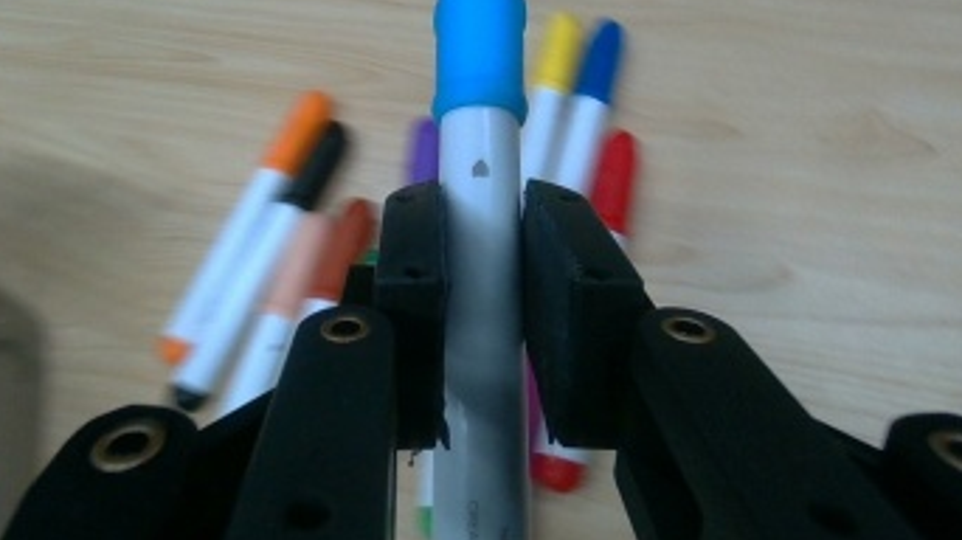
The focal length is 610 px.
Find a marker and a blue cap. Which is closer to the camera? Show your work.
Marker: at (296, 142), depth ≈ 27.3 cm
Blue cap: at (482, 4), depth ≈ 12.2 cm
Depths: 12.2 < 27.3
Closer to the camera: blue cap
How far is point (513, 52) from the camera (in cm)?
12.1
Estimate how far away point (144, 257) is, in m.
0.28
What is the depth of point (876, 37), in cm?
25.7
